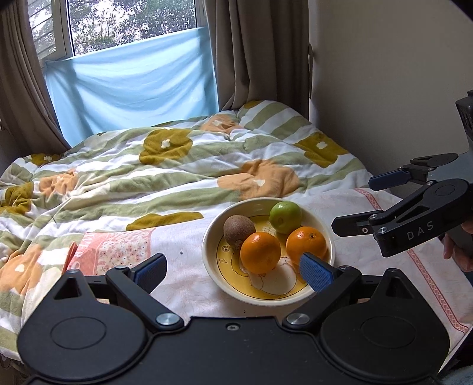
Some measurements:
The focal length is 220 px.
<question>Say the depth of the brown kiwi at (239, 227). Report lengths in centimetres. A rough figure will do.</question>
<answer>33 centimetres</answer>
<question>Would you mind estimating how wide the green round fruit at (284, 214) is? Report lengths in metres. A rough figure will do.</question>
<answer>0.05 metres</answer>
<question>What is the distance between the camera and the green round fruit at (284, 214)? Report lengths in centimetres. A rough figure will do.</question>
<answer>35 centimetres</answer>
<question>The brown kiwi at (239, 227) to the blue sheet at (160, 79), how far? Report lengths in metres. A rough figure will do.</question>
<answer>1.36 metres</answer>
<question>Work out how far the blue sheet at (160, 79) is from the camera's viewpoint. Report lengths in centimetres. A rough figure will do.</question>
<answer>124 centimetres</answer>
